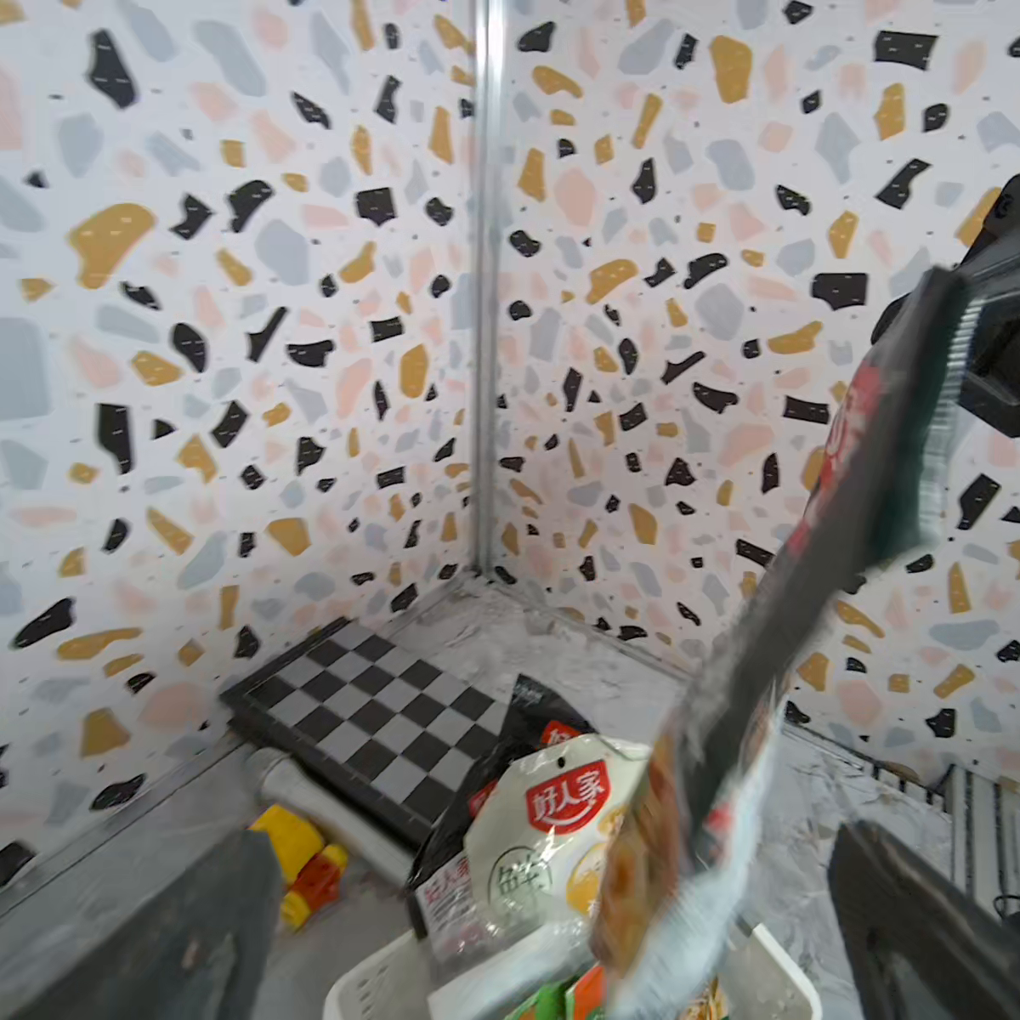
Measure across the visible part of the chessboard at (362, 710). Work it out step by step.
Real size ≈ 17.4 cm
Endpoints: (316, 778), (404, 651)
Apparent size = √((404 - 316)² + (778 - 651)²) = 155 px
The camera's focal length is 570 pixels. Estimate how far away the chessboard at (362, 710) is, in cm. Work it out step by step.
Depth = focal length × real size / apparent size = 570 × 17.4 / 155 = 64.0 cm
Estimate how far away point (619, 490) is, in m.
0.83
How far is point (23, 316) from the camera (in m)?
0.42
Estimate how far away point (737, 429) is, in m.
0.71
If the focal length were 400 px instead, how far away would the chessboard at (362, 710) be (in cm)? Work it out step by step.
Depth = focal length × real size / apparent size = 400 × 17.4 / 155 = 44.9 cm
